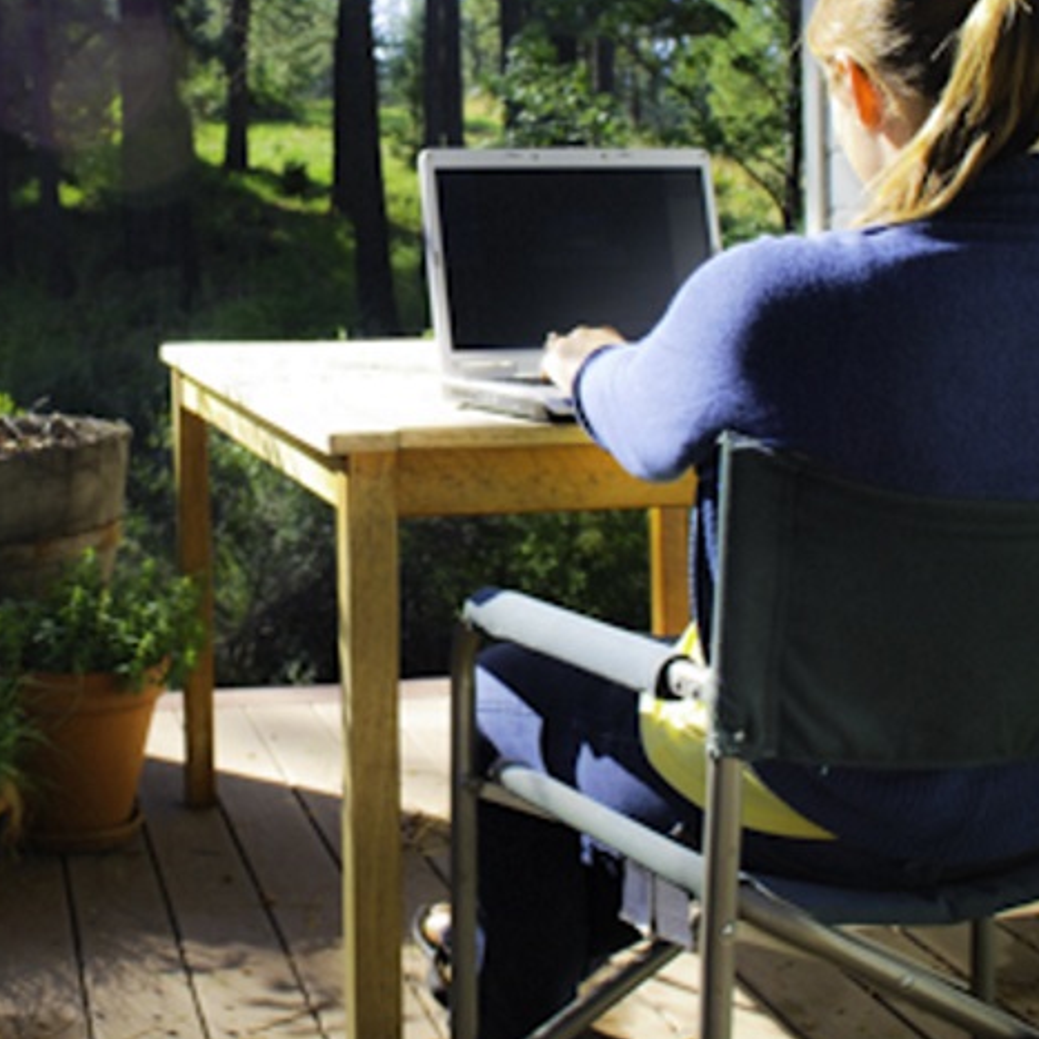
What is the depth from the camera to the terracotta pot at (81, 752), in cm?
299.8
